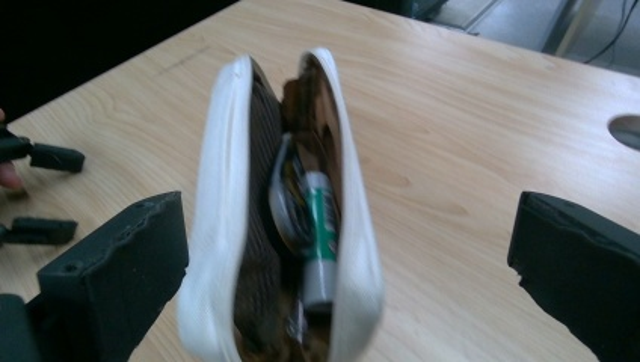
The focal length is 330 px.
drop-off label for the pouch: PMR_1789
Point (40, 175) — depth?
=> 33 cm
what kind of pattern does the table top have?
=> it has a light wood grain pattern.
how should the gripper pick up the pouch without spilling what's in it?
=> squeeze it gently by its two sides and keep the open top facing up.
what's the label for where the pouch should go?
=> PMR_1789
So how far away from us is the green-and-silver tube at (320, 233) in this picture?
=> 21 cm
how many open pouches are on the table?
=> just one
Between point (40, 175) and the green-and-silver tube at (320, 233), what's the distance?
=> 31 cm
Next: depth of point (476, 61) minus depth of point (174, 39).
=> -11 cm
